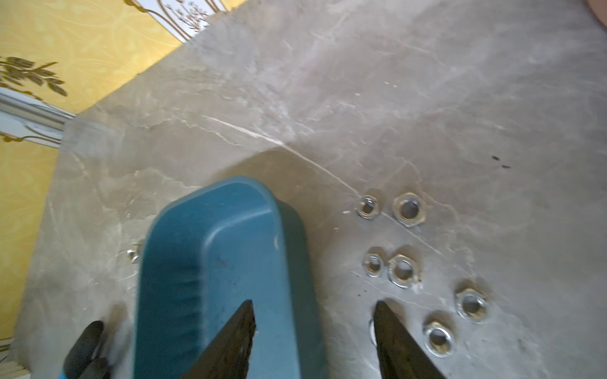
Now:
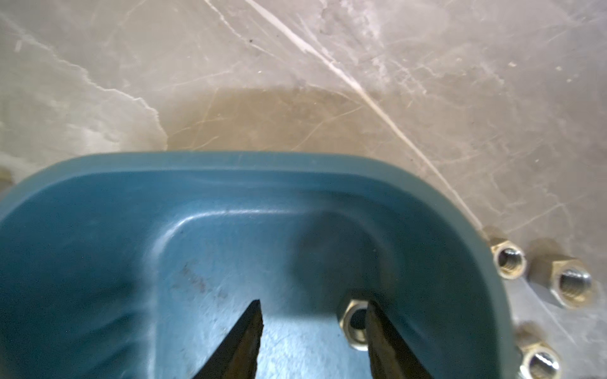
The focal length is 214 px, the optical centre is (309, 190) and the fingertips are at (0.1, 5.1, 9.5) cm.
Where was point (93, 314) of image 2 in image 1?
[180, 275]
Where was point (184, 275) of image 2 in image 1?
[217, 261]
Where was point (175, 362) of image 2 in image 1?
[217, 306]
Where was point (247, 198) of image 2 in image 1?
[236, 214]
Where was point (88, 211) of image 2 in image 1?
[174, 227]
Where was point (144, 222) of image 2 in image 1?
[199, 237]
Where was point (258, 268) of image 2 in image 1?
[246, 249]
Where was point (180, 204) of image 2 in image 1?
[212, 225]
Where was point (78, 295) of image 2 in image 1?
[175, 265]
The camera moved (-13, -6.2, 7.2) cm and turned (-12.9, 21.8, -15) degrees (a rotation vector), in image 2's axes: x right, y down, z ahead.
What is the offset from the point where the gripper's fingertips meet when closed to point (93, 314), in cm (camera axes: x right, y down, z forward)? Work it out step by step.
Match in image 1: (180, 275)
Lens distortion: small
With the camera's turn undone = (180, 275) rotated by (12.9, -21.8, 15) degrees = (20, 185)
Parallax in y = 185 − 314 = -129 px
Pixels from centre = 185 − 190 = -5 px
Depth = (focal length × move down − pixels from centre × move ahead) / parallax = (214 × (-6.2) − (-5) × 7.2) / (-129) = (-1326.8 − (-36)) / (-129) = -1290.8 / (-129) = 10.0 cm
Right of the camera ≈ -10.2 cm
Down from the camera ≈ 5.4 cm
From the fingertips = (right, down, depth) − fingertips = (-10.2, 5.4, 10.0) − (0.1, 5.1, 9.5) = (-10.3, 0.3, 0.5) cm
Would closing now pinch that exact spot? no
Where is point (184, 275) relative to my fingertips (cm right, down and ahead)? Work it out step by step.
Match in image 1: (217, 261)
Lens distortion: small
With the camera's turn undone = (217, 261) rotated by (12.9, -21.8, 15) degrees = (88, 179)
Parallax in x = 88 − 184 = -96 px
Pixels from centre = 88 − 309 = -221 px
Depth = (focal length × move right − pixels from centre × move ahead) / parallax = (214 × (-13) − (-221) × 7.2) / (-96) = (-2782 − (-1591.2)) / (-96) = -1190.8 / (-96) = 12.4 cm
Right of the camera ≈ -7.3 cm
Down from the camera ≈ 4.6 cm
From the fingertips = (right, down, depth) − fingertips = (-7.3, 4.6, 12.4) − (0.1, 5.1, 9.5) = (-7.4, -0.5, 2.9) cm
Would closing now pinch that exact spot? no
